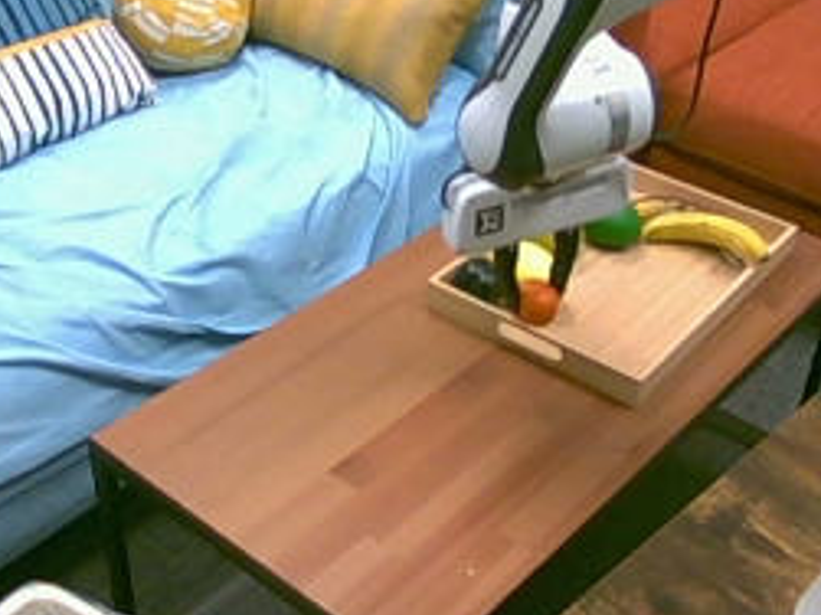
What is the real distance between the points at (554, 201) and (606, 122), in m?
0.192
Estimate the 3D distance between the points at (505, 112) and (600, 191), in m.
0.263
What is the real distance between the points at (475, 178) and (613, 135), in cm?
17.6
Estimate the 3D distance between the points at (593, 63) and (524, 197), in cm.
19.4
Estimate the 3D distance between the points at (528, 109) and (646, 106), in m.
0.129
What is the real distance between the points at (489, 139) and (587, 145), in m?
0.086
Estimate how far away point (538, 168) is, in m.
1.094
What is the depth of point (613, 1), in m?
0.970
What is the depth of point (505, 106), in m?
1.080
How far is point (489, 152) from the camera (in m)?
1.107
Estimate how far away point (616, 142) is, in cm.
113.0
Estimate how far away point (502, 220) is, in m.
1.282
